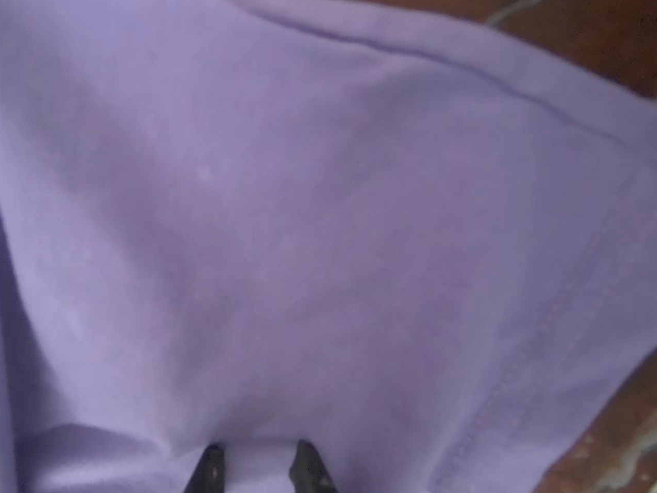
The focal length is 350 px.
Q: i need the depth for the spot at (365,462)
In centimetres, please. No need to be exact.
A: It's roughly 10 cm from the lens.
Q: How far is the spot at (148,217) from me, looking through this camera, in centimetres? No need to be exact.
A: Depth: 7 cm.
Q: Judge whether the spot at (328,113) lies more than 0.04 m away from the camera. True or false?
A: True.
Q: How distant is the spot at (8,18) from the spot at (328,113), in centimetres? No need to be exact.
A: About 7 cm, straight-line.
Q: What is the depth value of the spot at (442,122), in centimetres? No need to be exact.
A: Around 8 cm.
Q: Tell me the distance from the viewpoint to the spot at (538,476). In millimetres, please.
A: I'd estimate 106 mm.
